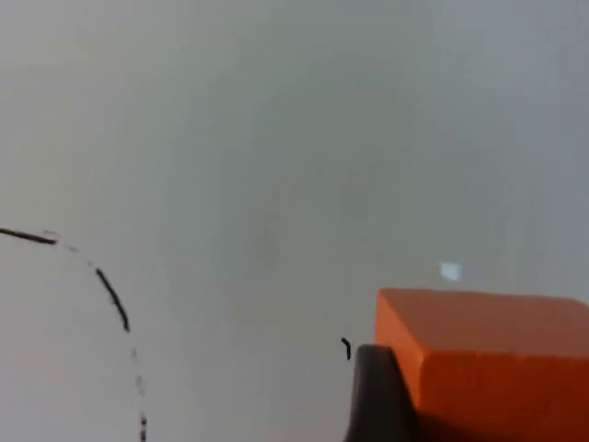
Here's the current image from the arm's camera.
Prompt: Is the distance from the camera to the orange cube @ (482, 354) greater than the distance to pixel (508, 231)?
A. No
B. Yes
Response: A. No

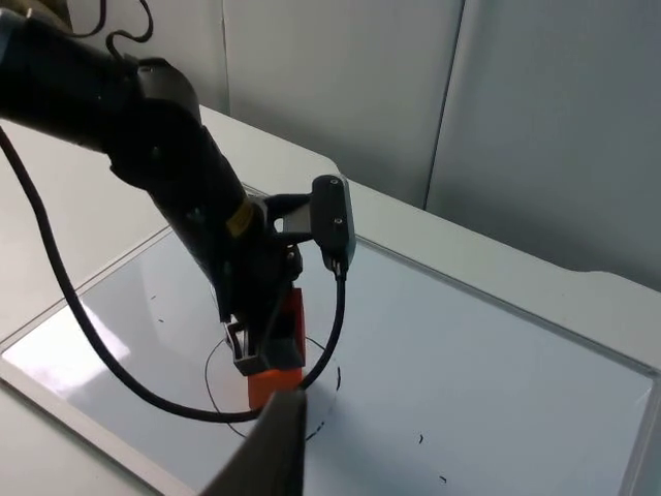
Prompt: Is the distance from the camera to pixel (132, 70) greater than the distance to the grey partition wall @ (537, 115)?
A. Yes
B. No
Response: B. No

